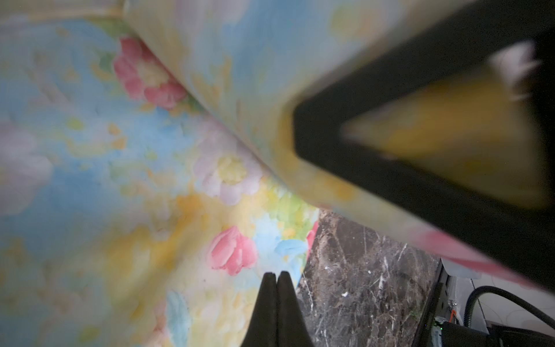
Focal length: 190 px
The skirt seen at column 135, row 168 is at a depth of 118 mm.
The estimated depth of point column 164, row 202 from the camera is 124 mm.
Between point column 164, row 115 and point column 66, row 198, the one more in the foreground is point column 66, row 198.
